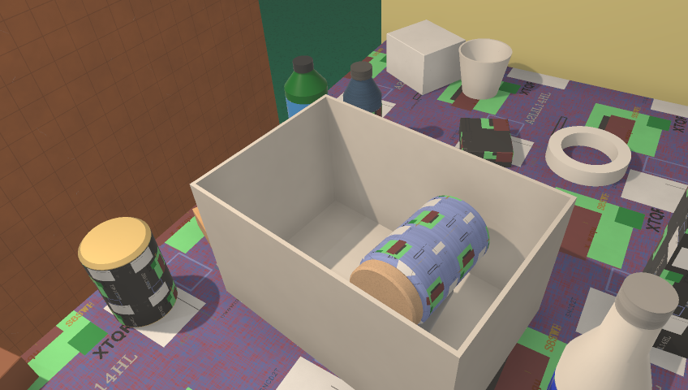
**Let me know the depth of the jar at x=424, y=257. (Unit: mm) Reply in plain English.**
Somewhere near 446 mm.

**camera-to-pixel x=477, y=180 minus camera-to-pixel x=612, y=346 (mm)? Reply in plain English.**
Around 188 mm deeper.

**What's the z-distance of the box at x=423, y=56 from the camera (mm)? Reply in plain English.**
857 mm, roughly.

**How far away does pixel x=681, y=289 sit from the point where this was shot (mm)? Reply in plain English.**
About 468 mm from the camera.

**Next, the distance between the box at x=423, y=56 and the jar at x=424, y=257. (Unit: mm) Reply in plain English.**
About 504 mm apart.

**Less than 500 mm from the camera: is that where pixel x=652, y=314 is?**
Yes

**300 mm: is pixel x=346, y=171 farther than that from the camera?**
Yes

